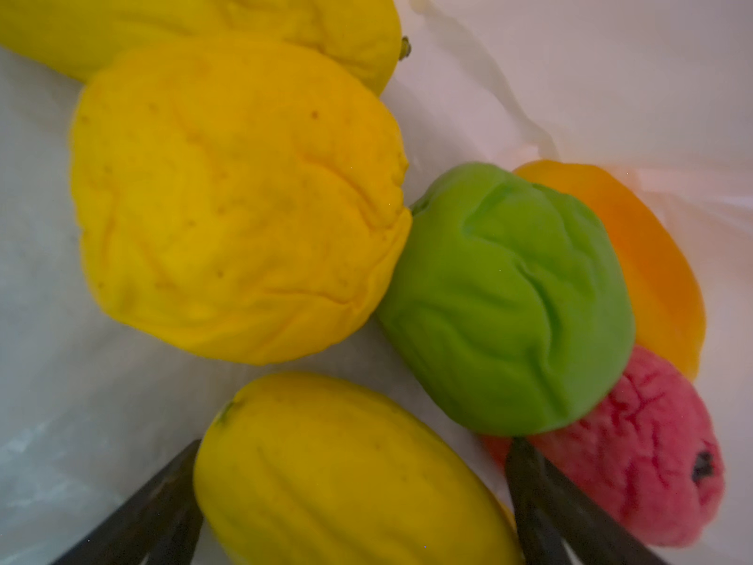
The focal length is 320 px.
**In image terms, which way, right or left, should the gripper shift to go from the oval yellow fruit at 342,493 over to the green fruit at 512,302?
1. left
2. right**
2

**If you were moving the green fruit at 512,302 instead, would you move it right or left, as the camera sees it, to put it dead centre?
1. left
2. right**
1

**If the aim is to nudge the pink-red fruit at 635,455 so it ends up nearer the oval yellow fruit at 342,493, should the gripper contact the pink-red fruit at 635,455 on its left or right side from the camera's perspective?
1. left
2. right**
2

